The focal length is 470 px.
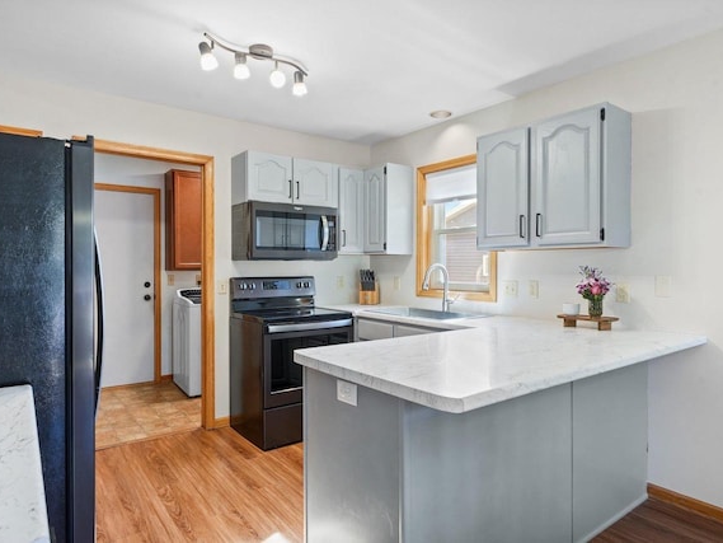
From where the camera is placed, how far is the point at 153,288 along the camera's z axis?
477 cm

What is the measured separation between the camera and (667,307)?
8.09 ft

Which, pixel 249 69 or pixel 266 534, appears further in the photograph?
pixel 249 69

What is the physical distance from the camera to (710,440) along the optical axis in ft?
7.67

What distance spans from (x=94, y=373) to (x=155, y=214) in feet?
12.0

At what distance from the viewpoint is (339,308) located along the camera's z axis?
3807 mm

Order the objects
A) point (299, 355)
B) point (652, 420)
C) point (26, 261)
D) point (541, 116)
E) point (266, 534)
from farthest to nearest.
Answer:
point (541, 116), point (652, 420), point (266, 534), point (299, 355), point (26, 261)

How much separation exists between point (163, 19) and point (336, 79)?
3.40 feet

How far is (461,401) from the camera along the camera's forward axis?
121 centimetres

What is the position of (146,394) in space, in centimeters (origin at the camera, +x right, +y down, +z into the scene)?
(-204, 117, 439)

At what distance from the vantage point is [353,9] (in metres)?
2.04

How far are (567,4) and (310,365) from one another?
1.86 m

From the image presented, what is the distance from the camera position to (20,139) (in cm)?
127

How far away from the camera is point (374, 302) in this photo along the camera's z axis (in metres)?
4.16

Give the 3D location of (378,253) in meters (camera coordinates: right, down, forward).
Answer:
(0.13, -0.15, 3.90)

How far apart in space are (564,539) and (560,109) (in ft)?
7.66

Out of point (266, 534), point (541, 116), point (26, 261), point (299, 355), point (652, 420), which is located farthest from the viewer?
point (541, 116)

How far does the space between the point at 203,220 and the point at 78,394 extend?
2.30 metres

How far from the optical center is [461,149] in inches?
140

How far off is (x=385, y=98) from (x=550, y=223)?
4.53 ft

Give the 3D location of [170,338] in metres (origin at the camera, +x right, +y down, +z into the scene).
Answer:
(-2.00, 0.71, 4.85)

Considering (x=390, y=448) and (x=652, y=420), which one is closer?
(x=390, y=448)

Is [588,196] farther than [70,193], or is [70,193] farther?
[588,196]
